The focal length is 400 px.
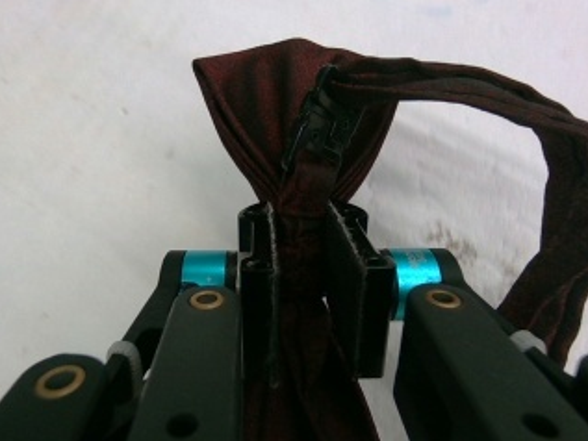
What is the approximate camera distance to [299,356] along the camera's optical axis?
9.7 cm

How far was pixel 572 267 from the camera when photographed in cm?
9.8

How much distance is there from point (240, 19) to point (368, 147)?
11.2 cm

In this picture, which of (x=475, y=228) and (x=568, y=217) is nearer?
(x=568, y=217)

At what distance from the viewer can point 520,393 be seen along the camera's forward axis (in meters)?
0.052

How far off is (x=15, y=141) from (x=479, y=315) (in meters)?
0.196

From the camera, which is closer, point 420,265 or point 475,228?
point 420,265

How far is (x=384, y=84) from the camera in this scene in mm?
95

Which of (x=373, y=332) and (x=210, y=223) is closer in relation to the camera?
(x=373, y=332)

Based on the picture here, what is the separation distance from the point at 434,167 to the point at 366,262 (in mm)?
96

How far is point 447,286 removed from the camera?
0.075m

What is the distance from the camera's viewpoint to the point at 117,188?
0.164m

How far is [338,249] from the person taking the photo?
92 millimetres

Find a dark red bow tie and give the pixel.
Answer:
[301, 117]

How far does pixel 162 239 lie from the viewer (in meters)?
0.156

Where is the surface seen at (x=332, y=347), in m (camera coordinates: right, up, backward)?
(0.009, -0.031, -0.101)

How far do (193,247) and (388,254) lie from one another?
9.1cm

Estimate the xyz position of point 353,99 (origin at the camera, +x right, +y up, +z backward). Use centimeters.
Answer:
(1.4, 2.9, -9.7)
